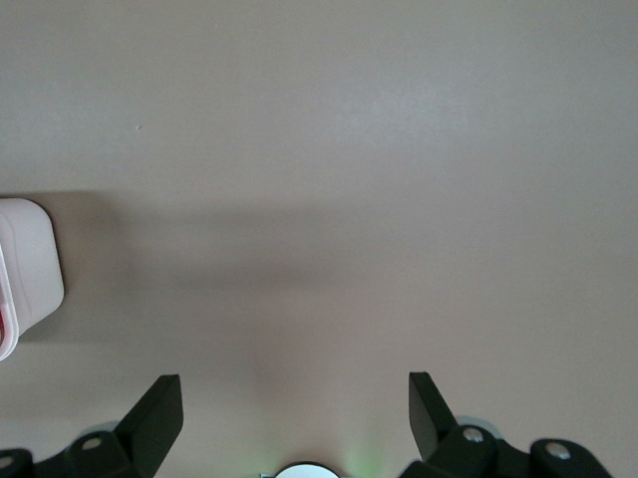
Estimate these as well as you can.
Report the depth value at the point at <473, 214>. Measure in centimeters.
Around 58 centimeters.

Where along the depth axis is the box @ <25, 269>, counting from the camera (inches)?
Depth: 21 inches.

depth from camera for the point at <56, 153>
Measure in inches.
That's 23 inches.

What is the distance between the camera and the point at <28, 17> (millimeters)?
551 millimeters from the camera.

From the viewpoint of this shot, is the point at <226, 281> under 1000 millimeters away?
yes

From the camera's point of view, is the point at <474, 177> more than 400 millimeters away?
yes

